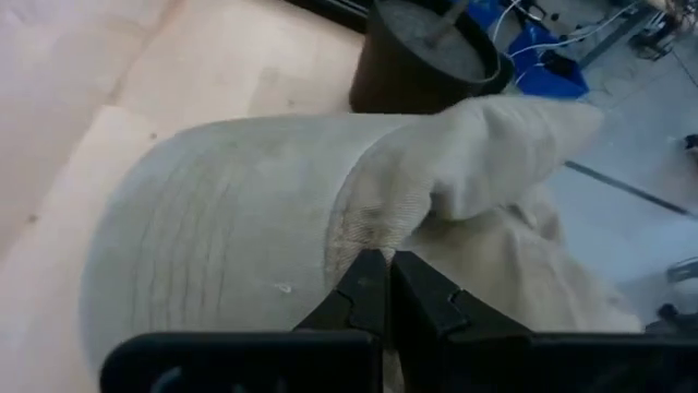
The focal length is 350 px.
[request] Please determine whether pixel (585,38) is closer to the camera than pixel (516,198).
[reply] no
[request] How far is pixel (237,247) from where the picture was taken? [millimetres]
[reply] 127mm
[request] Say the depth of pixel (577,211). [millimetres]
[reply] 1950mm
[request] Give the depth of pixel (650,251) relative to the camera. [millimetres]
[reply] 2043mm
